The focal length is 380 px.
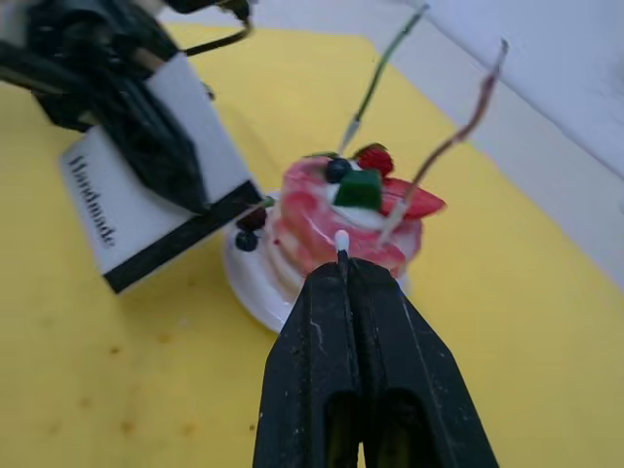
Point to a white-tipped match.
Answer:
[341,240]

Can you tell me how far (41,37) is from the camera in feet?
0.486

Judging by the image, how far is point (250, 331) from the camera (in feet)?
0.712

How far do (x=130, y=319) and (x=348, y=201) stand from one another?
128mm

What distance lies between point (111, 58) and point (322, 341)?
0.149 metres

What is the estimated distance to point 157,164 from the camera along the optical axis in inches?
5.92

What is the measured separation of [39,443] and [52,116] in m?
0.140

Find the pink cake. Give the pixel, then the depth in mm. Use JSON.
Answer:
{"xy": [341, 219], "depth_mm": 184}

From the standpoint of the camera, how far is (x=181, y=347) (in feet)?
0.647

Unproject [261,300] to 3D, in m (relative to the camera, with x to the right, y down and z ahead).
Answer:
(-0.028, 0.036, 0.210)

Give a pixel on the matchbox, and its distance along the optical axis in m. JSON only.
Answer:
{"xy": [123, 216], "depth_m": 0.162}

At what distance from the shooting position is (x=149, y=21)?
163mm

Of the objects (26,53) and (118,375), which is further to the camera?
(118,375)

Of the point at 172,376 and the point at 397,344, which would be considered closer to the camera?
the point at 397,344

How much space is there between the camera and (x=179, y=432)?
0.174 meters

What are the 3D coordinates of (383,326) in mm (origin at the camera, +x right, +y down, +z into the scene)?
(12, 16, 67)

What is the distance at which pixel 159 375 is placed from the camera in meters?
0.185

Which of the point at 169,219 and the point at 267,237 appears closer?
the point at 169,219

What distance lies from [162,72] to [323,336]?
142mm

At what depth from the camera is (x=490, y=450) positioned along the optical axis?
0.176 ft
